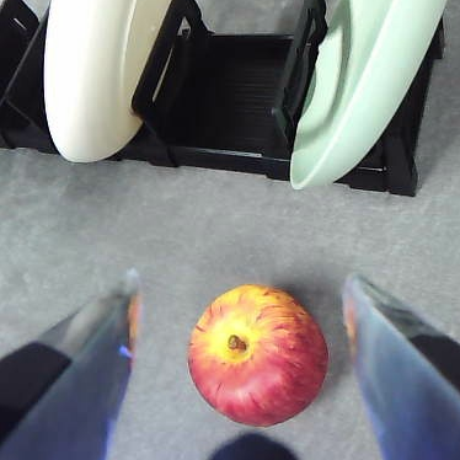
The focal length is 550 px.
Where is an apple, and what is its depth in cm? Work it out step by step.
Pixel: (258, 353)
Edge pixels: (208, 307), (307, 406)
Size in pixels = sqrt((307 - 208)**2 + (406 - 307)**2) = 140 px
Actual size ~ 7.1 cm
Depth = focal length * actual size / size in pixels = 550 * 7.1 / 140 = 27.9 cm
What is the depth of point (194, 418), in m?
0.338
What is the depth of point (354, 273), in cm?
34.3
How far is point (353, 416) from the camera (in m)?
0.308
